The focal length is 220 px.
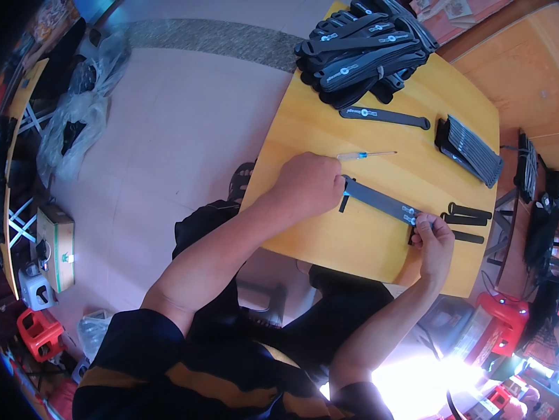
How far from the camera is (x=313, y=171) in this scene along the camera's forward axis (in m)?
0.269

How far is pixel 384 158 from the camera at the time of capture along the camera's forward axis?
0.346m

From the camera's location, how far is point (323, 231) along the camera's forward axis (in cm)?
34.9

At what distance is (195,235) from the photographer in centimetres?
34.3

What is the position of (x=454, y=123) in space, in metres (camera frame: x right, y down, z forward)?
(0.344, -0.178, 0.299)

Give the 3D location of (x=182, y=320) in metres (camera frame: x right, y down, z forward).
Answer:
(-0.144, 0.157, 0.261)

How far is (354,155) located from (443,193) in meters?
0.217

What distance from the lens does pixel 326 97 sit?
12.80 inches

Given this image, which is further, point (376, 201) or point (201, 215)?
point (201, 215)

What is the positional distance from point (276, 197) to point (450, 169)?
0.381 m

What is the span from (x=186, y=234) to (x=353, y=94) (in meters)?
0.368

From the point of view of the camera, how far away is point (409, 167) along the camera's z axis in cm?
34.6

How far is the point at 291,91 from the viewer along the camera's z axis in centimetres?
33.2

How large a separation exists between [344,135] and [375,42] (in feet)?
0.574

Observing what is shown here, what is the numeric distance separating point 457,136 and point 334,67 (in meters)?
0.275

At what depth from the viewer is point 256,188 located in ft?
1.120

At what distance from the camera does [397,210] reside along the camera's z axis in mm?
348

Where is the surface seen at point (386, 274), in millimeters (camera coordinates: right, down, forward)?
(198, 122, 355)

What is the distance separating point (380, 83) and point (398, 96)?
66 millimetres
